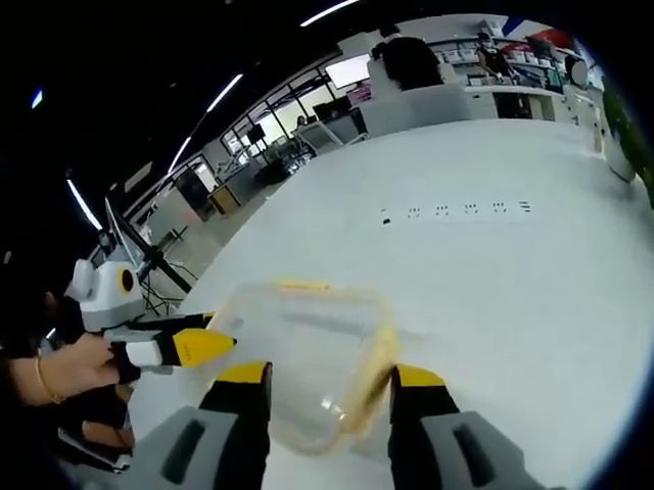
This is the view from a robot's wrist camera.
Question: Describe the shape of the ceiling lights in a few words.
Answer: Long, thin strips

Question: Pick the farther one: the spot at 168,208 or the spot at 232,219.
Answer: spot at 168,208

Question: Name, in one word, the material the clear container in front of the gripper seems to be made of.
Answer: Plastic

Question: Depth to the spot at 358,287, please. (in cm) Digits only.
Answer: 25

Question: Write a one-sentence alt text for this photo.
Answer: A gripper with yellow-tipped fingers reaches toward a clear container on a white table in an office-like room.

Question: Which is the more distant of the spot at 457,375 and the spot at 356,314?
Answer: spot at 356,314

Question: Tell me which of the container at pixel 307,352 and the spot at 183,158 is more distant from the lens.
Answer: spot at 183,158

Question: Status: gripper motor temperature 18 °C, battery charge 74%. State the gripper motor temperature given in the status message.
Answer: 18 °C

